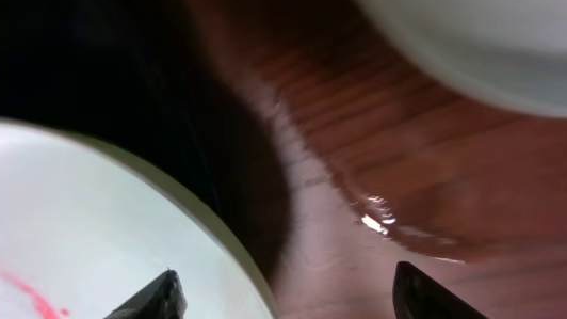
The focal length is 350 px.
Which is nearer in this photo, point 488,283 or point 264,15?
point 264,15

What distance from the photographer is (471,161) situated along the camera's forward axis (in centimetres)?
13.5

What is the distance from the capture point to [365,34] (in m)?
0.12

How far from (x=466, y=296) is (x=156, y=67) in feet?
0.55

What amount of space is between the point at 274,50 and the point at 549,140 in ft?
0.35

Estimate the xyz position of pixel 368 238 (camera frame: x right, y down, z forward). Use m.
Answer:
(0.037, 0.034, 0.151)

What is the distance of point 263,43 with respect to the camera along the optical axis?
0.12 meters

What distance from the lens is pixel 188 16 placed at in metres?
0.12

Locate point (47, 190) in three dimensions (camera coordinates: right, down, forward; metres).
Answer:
(-0.100, 0.013, 0.144)

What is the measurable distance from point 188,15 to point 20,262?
140mm

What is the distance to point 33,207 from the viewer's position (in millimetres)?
148

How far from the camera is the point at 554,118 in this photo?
12.6 cm

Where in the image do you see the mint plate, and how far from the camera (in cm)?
(67,223), 15.0 cm

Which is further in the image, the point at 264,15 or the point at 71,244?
the point at 71,244

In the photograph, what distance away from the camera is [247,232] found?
0.500 feet

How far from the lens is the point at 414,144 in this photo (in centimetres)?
13.4

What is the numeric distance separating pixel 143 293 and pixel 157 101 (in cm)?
7.7

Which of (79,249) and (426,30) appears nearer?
(426,30)
